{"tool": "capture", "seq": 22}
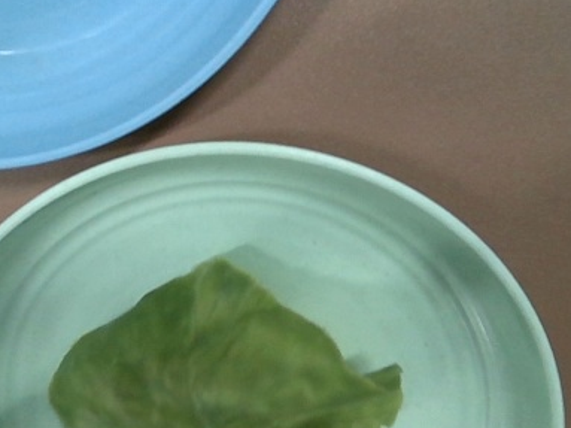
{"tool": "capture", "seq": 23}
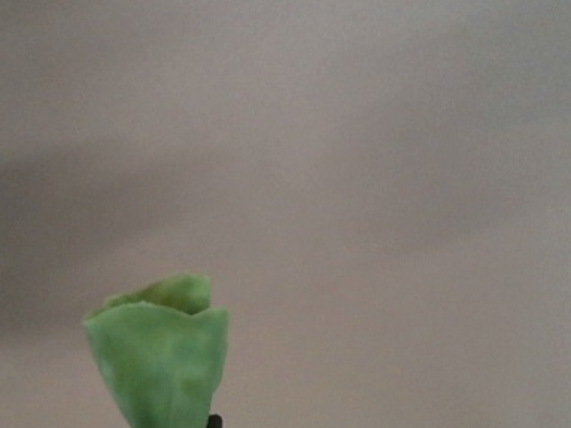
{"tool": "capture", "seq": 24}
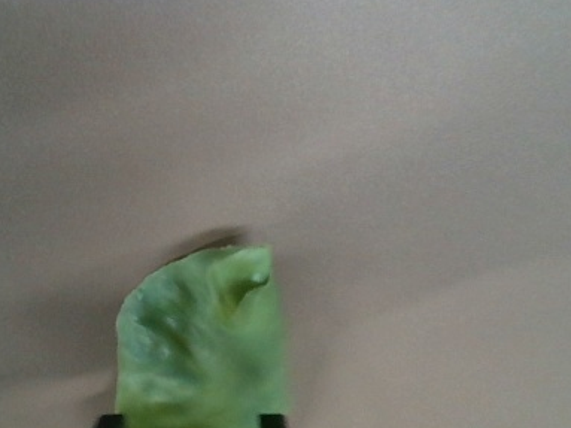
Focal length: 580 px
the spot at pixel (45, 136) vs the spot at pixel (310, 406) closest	spot at pixel (45, 136)
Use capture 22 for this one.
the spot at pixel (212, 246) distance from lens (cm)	17.3
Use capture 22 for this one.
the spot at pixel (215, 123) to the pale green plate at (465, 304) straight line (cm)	9.2
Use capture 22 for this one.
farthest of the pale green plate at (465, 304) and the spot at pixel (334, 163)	pale green plate at (465, 304)
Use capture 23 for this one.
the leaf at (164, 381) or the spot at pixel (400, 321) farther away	spot at pixel (400, 321)
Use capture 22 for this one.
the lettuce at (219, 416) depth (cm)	15.7
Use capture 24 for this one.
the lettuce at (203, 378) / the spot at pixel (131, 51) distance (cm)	9.6
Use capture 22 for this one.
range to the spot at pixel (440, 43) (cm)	17.3
